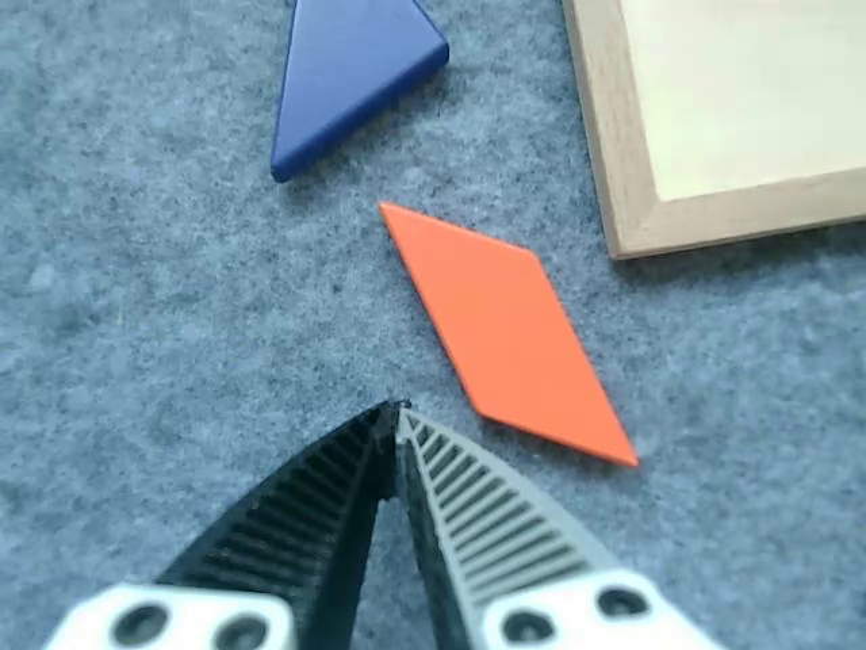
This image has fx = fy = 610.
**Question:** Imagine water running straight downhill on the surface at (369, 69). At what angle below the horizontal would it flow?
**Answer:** 1 deg.

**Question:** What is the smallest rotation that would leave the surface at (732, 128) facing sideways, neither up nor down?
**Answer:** 89 deg.

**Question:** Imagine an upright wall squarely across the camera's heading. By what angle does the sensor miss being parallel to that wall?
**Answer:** 87 deg.

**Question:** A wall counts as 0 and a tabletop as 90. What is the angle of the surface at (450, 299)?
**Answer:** 89 deg.

